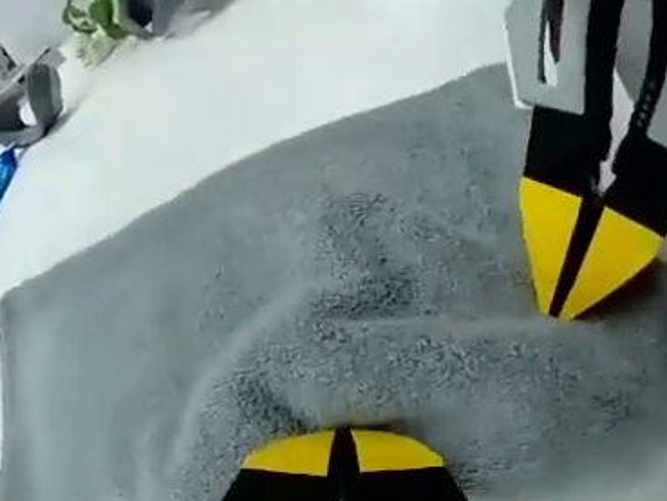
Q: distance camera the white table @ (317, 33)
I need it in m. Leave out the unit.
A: 0.295
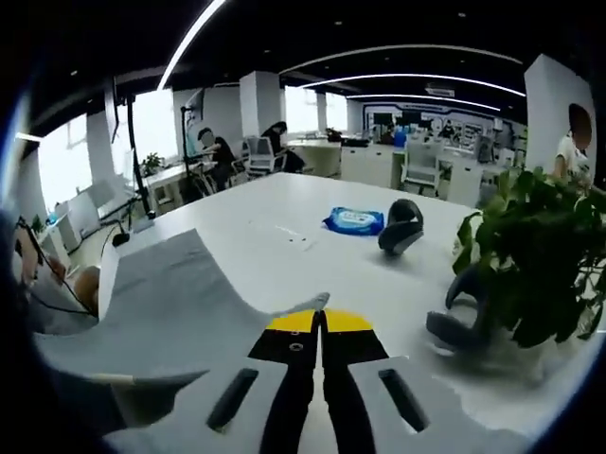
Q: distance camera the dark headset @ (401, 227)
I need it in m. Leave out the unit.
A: 0.403
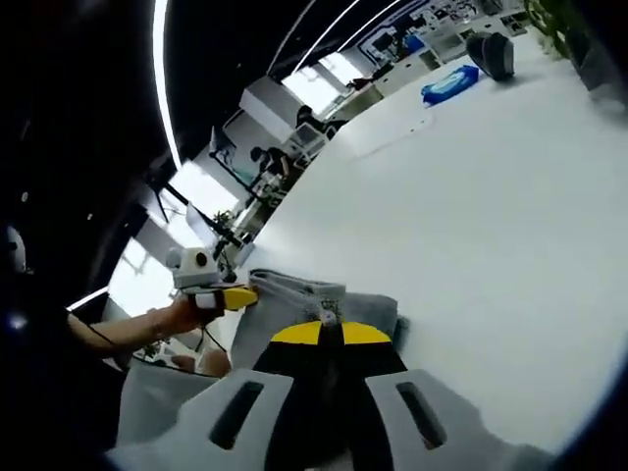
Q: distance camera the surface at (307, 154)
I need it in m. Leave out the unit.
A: 3.114
